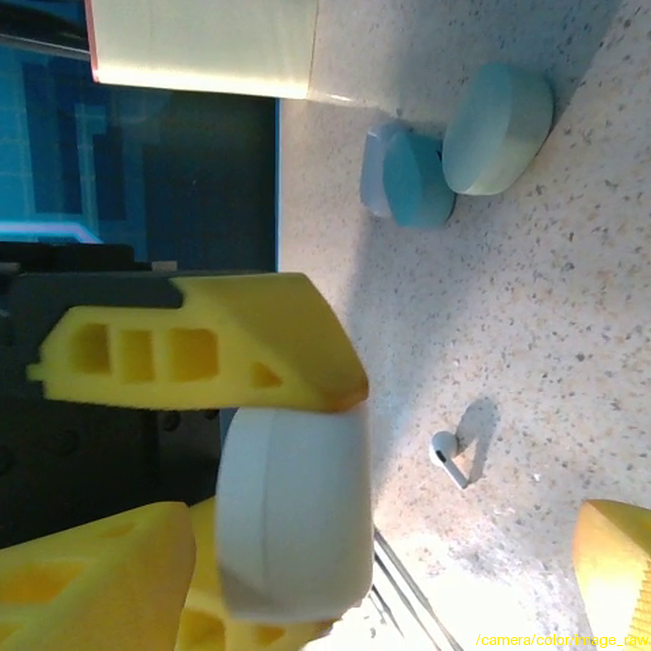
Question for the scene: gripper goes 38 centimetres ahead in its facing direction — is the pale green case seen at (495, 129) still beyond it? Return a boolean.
false
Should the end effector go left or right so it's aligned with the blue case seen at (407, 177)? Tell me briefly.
Right, judging by the image.
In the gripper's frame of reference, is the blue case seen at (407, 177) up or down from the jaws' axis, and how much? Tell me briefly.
Around 1.9 centimetres up, I think.
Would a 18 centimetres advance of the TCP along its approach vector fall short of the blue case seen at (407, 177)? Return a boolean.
true
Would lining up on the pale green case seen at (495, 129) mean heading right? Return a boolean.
true
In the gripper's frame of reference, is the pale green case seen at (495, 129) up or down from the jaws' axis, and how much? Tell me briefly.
Jog 5.1 centimetres up.
